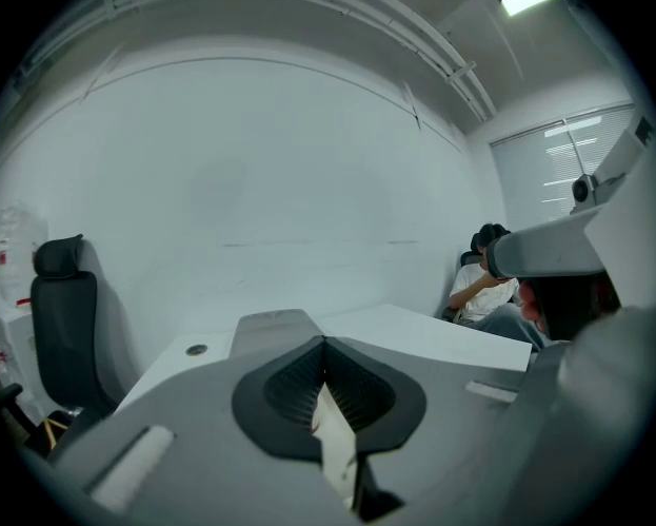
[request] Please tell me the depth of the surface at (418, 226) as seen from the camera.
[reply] Approximately 86.8 cm.
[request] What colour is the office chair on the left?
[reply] The office chair on the left is black.
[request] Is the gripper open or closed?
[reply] The gripper looks closed, with its fingertips meeting at the far end.
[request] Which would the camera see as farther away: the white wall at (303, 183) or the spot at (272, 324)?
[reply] The white wall.
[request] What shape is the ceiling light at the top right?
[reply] Roughly rectangular
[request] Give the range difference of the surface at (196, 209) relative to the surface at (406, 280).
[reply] Approximately -39.4 cm.
